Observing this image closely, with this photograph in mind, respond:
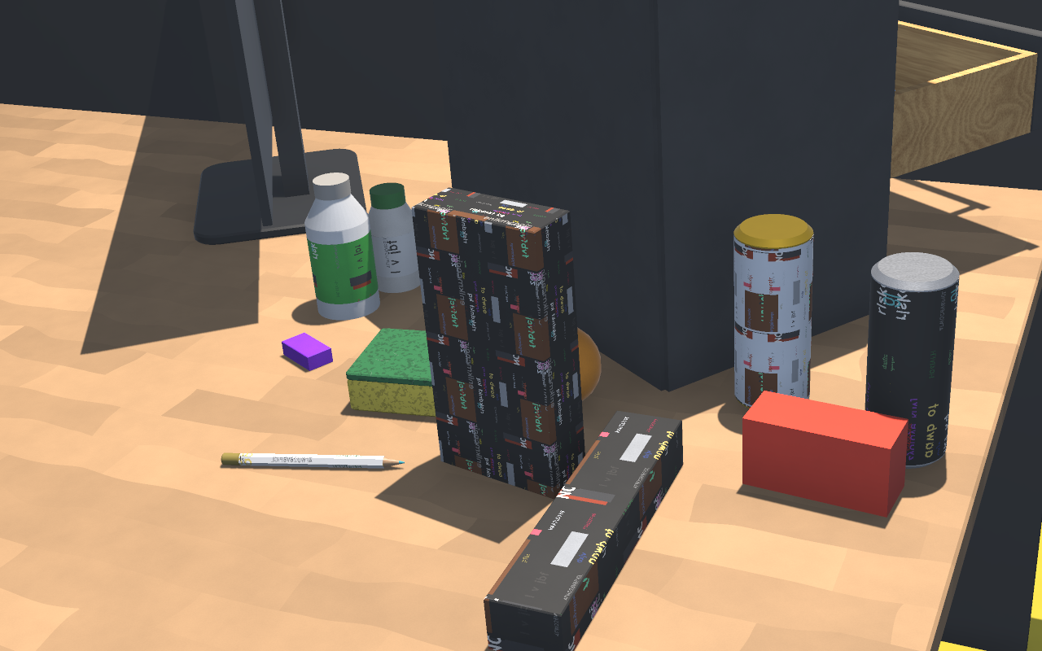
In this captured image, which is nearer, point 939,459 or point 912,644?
point 912,644

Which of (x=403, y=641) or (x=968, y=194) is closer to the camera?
(x=403, y=641)

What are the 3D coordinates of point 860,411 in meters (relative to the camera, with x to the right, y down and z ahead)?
(0.215, 0.054, 0.864)

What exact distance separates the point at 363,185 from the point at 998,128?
64.3 centimetres

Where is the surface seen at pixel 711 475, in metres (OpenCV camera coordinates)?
(0.126, 0.099, 0.900)

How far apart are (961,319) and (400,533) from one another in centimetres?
48.8

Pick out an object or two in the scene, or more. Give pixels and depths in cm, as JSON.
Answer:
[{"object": "can", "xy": [772, 307], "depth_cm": 92.2}, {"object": "block", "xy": [825, 452], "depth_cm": 84.7}]

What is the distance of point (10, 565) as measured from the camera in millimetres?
868

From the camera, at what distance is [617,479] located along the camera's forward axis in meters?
0.840

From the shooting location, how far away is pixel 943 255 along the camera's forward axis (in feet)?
3.873

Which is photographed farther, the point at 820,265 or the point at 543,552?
the point at 820,265

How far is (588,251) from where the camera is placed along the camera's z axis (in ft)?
3.401

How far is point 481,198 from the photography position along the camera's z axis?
2.818 feet

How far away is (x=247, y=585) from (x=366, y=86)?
0.919 meters

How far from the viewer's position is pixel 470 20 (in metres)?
1.092

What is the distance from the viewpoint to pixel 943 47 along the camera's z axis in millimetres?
1185

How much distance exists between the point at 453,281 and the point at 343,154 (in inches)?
26.90

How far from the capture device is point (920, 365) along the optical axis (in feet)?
2.795
